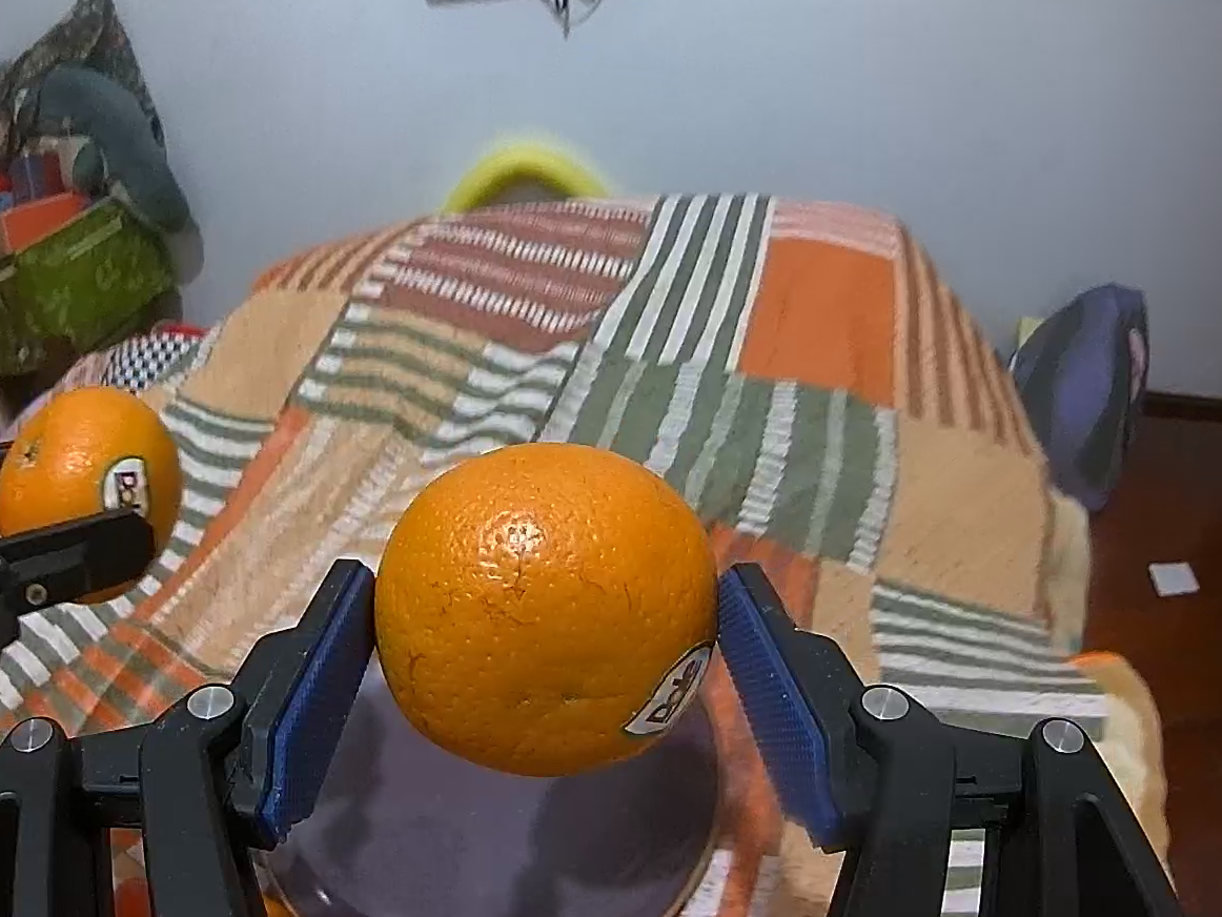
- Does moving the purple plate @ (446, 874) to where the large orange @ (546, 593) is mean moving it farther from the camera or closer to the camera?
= closer
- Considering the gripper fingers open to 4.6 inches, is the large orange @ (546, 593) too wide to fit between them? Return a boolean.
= false
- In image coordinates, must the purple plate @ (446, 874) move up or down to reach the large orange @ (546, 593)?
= up
